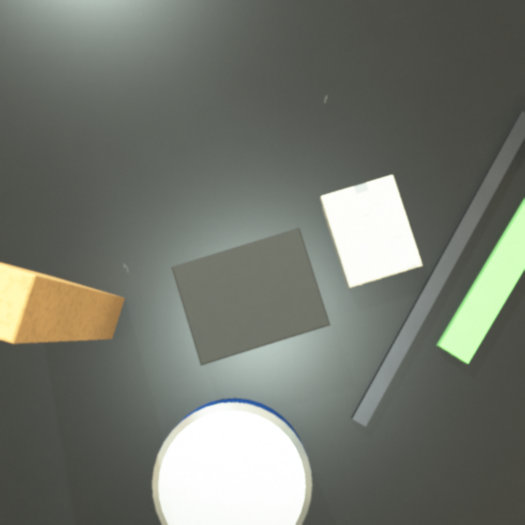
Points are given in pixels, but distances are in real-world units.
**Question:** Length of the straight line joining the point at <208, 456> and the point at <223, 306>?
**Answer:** 8.0 centimetres.

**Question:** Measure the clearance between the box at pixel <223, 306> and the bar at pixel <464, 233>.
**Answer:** 3.9 centimetres.

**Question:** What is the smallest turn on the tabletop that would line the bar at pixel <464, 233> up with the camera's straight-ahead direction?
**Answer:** 27°.

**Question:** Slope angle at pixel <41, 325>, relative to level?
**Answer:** 90°.

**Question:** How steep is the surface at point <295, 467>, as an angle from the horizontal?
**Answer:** 0°.

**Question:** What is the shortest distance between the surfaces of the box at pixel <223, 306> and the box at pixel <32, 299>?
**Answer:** 3.4 centimetres.

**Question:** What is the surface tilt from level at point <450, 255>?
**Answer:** 1°.

